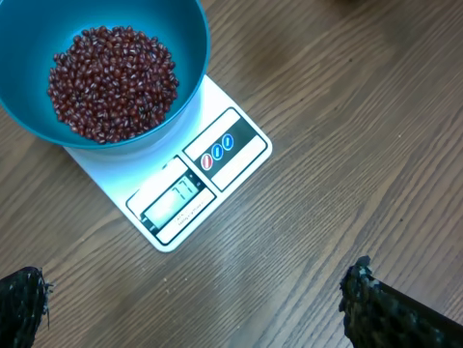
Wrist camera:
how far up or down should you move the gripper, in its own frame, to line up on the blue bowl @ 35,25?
up by 7.0 centimeters

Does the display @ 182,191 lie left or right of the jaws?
left

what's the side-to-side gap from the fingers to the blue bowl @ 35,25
left by 14.0 centimeters

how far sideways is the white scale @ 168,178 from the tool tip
left by 2.8 centimeters

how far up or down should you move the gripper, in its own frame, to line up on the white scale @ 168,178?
down by 6.1 centimeters

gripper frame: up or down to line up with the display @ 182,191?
down

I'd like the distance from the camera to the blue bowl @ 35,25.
26.8 centimeters

